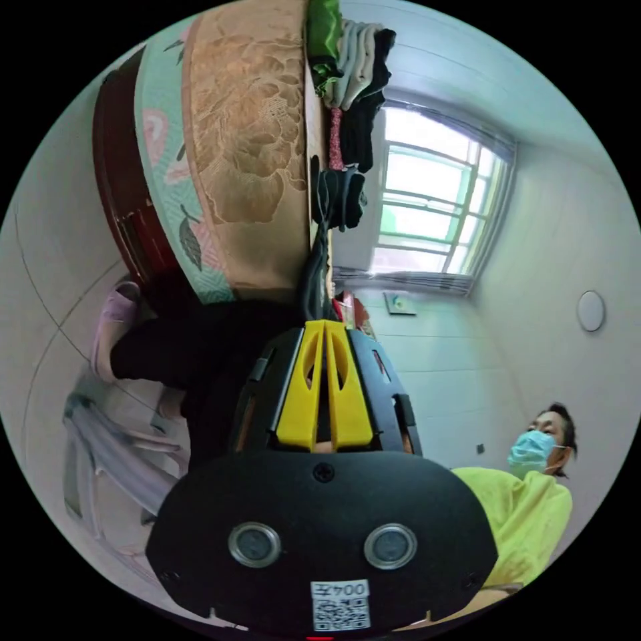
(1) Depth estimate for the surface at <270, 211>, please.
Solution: 30 centimeters
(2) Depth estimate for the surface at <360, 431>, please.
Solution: 6 centimeters
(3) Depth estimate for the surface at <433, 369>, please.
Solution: 253 centimeters
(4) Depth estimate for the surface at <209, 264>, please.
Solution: 34 centimeters
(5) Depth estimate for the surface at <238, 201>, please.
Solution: 26 centimeters
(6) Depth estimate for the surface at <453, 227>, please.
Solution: 257 centimeters
